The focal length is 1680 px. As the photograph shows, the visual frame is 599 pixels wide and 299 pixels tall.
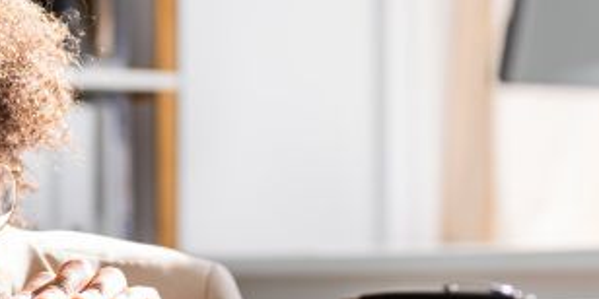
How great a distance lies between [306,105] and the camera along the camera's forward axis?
3.37 metres

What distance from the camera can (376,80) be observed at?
344 cm

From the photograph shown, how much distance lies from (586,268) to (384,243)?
3.69ft

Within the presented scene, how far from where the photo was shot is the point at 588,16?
110cm

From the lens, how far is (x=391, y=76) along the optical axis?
342cm

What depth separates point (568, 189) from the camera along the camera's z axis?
322cm

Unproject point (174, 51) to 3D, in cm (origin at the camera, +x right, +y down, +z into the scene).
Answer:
(-23, -18, 308)

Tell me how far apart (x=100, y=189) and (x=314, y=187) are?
1.84 feet

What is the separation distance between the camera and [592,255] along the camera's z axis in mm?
2324

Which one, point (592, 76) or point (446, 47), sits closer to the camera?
point (592, 76)

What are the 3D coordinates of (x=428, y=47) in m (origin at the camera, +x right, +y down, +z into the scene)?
(0.26, -0.21, 3.43)

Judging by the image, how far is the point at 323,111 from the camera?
3381 millimetres

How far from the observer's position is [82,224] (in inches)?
115

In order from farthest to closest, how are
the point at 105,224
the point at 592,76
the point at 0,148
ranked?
the point at 105,224 > the point at 0,148 > the point at 592,76

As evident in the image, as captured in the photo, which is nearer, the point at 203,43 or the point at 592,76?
the point at 592,76

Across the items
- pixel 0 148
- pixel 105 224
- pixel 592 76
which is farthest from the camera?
pixel 105 224

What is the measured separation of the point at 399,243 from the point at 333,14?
484mm

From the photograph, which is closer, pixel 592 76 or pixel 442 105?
pixel 592 76

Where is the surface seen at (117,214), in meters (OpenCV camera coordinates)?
(-0.32, 0.12, 2.97)

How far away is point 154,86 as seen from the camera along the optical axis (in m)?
3.04

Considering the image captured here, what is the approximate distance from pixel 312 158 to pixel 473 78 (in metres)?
0.37

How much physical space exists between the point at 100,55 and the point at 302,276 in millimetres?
689

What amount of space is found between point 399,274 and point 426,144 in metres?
1.01
